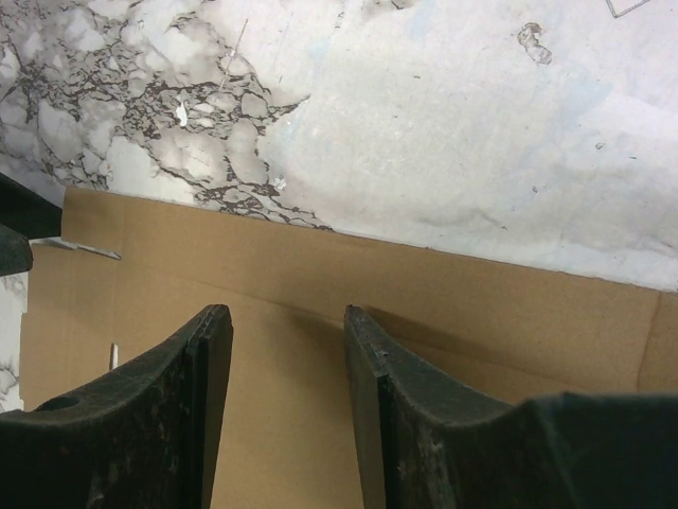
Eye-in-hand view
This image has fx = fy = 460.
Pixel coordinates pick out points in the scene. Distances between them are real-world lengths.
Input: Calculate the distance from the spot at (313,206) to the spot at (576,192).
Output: ~7.9 centimeters.
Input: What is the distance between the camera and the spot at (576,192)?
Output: ~12.5 centimeters.
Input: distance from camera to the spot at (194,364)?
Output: ~10.0 centimeters.
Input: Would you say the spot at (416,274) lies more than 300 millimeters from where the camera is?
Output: No.
